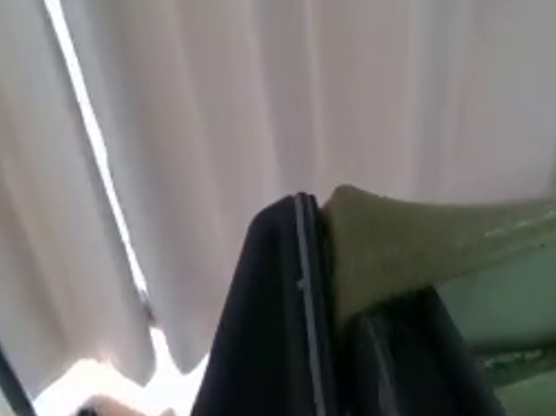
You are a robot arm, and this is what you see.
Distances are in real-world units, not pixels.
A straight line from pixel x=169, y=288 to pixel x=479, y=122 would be 50 centimeters long.
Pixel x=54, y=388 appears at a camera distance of 111 centimeters.
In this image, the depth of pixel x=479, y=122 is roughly 98 centimeters.
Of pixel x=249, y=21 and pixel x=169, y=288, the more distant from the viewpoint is pixel x=169, y=288.
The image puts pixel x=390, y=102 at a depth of 92 centimeters.
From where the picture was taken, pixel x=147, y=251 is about 99 centimeters away.
